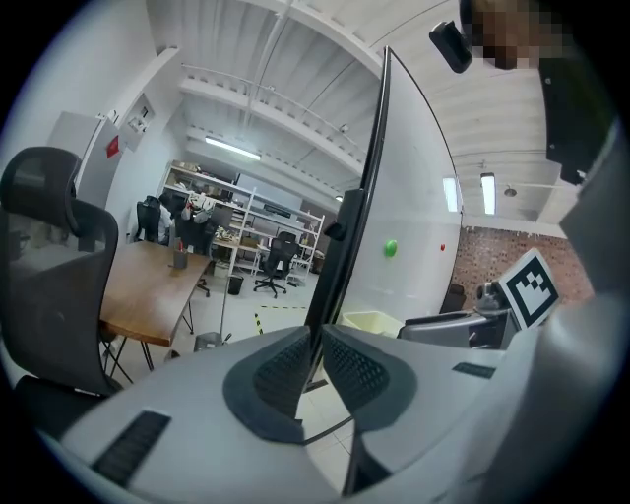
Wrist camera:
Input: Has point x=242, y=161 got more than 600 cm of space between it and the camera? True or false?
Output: false
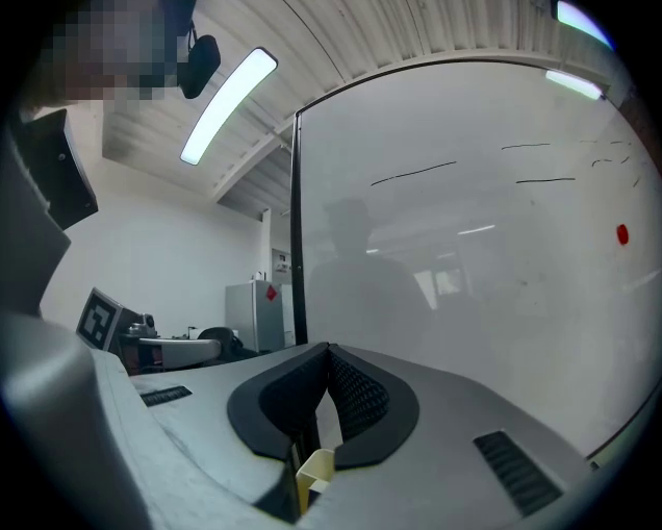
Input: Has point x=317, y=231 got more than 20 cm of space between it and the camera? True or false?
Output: true
